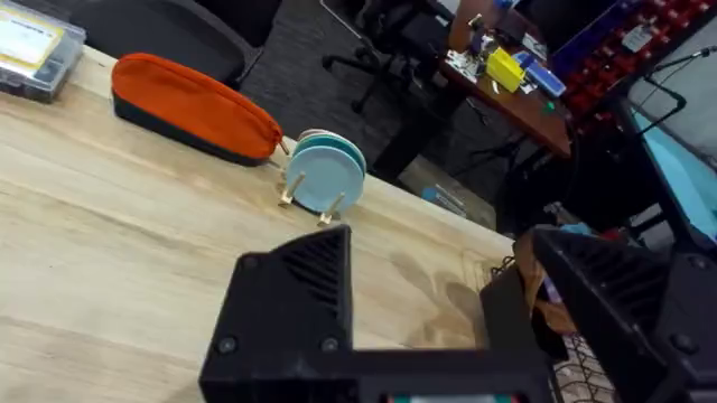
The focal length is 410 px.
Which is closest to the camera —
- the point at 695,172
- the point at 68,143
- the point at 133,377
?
the point at 133,377

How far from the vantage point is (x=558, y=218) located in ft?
8.056

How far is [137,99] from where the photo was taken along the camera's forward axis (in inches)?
22.03

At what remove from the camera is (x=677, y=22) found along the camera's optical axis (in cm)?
221.3

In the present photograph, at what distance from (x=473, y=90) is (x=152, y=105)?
1301mm

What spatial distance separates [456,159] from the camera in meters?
2.706

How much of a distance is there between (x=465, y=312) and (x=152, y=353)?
477 mm

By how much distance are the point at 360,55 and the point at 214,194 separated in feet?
8.106

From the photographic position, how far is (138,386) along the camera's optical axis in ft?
1.316

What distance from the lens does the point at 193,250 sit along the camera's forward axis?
51.4 centimetres

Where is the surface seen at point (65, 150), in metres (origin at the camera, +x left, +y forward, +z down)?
(0.361, 0.507, -0.068)

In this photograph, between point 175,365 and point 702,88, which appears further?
point 702,88

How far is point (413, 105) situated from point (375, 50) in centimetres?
49.9

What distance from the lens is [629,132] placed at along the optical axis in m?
2.040

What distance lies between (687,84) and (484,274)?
7.523 feet

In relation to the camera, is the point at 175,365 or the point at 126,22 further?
the point at 126,22

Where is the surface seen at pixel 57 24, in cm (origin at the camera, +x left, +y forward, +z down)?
(41.7, 57.0, -25.4)

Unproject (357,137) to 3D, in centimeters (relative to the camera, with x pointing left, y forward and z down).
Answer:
(-1.5, 233.9, -39.2)

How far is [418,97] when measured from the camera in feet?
9.589

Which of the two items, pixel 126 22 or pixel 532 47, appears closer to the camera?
pixel 126 22

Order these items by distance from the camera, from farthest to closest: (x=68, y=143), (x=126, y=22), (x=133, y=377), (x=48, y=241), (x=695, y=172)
(x=695, y=172)
(x=126, y=22)
(x=68, y=143)
(x=48, y=241)
(x=133, y=377)

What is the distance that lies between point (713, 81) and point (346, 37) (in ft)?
7.239

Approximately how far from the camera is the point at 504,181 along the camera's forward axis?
2867mm
